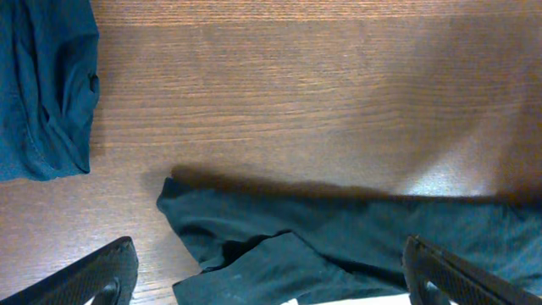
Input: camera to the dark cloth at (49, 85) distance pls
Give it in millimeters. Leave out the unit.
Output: 203
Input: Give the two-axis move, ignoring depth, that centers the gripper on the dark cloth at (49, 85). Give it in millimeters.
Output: left by 166 / up by 28
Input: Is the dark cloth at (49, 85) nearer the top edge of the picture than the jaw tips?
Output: yes
